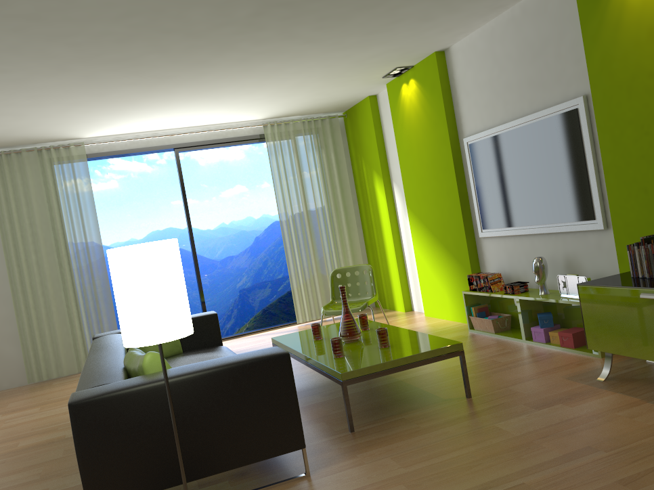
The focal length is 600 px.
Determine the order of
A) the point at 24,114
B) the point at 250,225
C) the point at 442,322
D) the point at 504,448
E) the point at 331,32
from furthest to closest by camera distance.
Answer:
the point at 250,225, the point at 442,322, the point at 24,114, the point at 331,32, the point at 504,448

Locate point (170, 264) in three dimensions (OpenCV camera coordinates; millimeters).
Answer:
(-621, 79, 2374)

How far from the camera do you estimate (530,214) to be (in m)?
4.87

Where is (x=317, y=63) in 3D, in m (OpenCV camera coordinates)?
(-0.09, -1.62, 5.35)

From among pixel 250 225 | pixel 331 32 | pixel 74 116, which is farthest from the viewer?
pixel 250 225

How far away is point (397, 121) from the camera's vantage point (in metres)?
6.60

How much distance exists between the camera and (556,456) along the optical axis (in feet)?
8.84

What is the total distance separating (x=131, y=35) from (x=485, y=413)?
3226 mm

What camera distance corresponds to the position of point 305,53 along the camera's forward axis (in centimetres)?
500

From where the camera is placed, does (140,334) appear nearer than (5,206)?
Yes

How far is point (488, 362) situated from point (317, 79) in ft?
10.5

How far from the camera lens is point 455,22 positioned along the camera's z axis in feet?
15.9

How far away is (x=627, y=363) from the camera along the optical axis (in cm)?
384

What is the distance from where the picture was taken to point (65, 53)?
4046 millimetres

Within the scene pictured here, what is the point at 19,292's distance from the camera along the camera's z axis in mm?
6567

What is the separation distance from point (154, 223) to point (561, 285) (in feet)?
33.9

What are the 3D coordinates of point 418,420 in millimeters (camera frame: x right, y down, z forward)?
(526, 1007, 3451)

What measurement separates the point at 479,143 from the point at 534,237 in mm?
1005

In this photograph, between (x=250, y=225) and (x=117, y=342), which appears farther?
(x=250, y=225)

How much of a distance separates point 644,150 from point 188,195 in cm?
1098

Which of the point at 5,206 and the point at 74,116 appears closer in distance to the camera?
the point at 74,116

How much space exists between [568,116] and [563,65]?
37 cm

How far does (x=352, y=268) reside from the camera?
5.93 m
